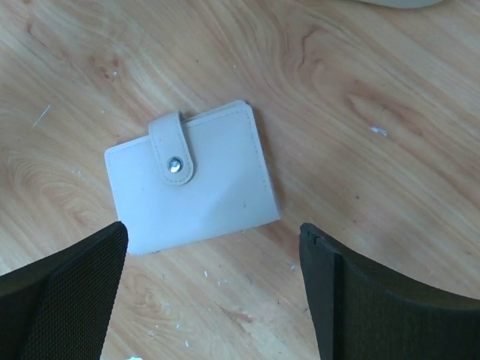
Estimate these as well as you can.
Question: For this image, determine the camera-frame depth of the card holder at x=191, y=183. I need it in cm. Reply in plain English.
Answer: From the viewpoint of this photo, the card holder at x=191, y=183 is 21 cm away.

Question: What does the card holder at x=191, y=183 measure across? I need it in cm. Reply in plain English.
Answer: The real-world width of the card holder at x=191, y=183 is close to 10 cm.

